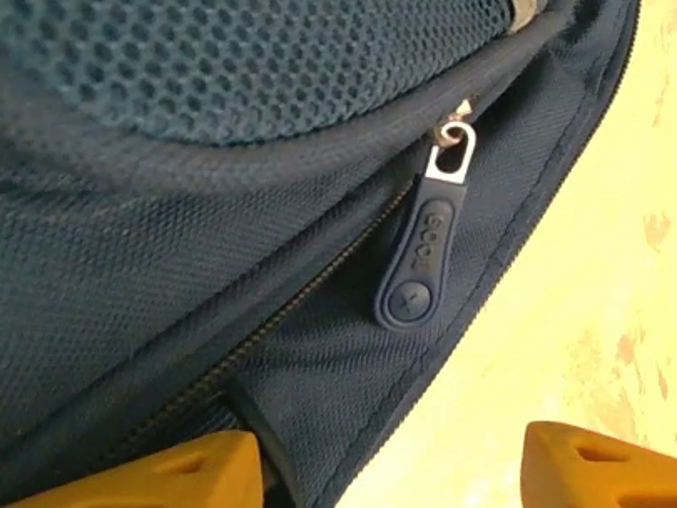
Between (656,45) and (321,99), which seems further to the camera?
(656,45)

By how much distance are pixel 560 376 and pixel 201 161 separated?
168 millimetres

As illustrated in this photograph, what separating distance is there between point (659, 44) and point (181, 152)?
0.904 feet

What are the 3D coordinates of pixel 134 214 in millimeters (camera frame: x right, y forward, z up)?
(-22, 73, 4)

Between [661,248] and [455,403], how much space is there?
0.127m

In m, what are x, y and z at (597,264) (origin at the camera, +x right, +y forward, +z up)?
(0.090, 0.223, -0.004)

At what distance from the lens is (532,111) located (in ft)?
0.390

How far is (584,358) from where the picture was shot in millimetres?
211

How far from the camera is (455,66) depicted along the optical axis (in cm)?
8.7

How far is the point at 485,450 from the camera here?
180mm

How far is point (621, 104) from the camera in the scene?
9.74 inches

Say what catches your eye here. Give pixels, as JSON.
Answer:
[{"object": "backpack", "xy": [186, 20]}]

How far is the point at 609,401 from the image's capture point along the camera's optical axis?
21.6 cm

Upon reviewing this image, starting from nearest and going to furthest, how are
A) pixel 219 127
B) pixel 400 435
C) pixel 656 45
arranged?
1. pixel 219 127
2. pixel 400 435
3. pixel 656 45

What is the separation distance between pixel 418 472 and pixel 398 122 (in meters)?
0.112

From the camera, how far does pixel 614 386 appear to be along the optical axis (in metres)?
0.218

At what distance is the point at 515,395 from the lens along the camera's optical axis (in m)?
0.190

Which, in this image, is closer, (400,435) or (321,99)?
(321,99)
